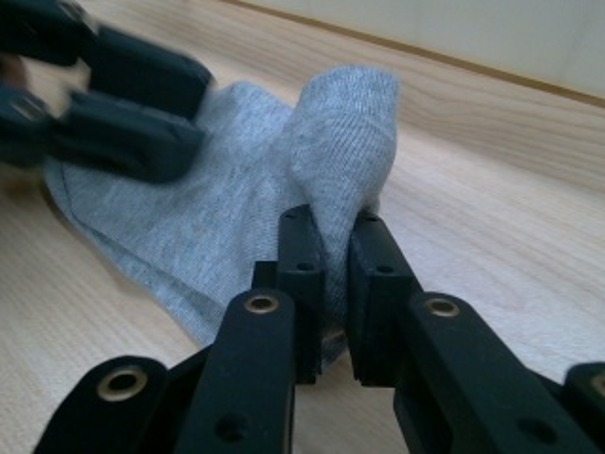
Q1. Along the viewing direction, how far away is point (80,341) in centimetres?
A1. 13.4

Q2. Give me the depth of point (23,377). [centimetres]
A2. 13.0

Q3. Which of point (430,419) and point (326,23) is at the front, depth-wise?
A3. point (430,419)

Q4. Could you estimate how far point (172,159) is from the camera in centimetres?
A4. 10.9

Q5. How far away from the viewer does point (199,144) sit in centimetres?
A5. 11.0

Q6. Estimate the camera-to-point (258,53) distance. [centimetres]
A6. 20.2

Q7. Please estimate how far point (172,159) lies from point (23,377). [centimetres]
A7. 8.9

